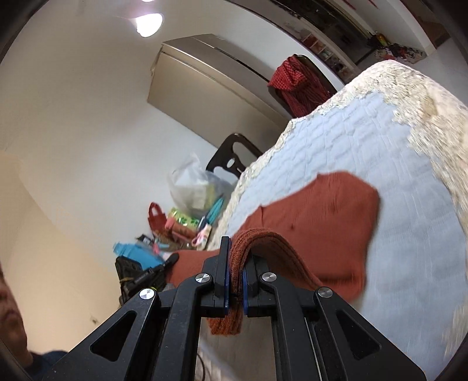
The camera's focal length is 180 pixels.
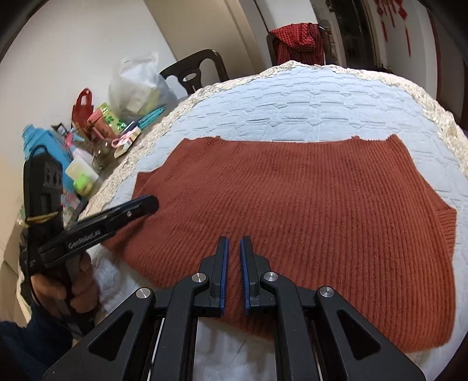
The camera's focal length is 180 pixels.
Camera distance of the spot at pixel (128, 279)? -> 0.159 m
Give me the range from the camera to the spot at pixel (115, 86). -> 0.643 m
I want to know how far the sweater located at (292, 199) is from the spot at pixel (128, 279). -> 0.185 m
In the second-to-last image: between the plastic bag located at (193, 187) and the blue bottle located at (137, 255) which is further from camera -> the plastic bag
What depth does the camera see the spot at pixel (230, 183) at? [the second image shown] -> 0.178 m
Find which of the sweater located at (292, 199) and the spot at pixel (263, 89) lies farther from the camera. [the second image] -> the spot at pixel (263, 89)
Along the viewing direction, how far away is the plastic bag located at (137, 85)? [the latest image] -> 0.661 m
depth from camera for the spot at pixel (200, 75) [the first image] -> 1.021 m
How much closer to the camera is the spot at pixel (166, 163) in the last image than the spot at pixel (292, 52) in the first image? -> 1.045 m
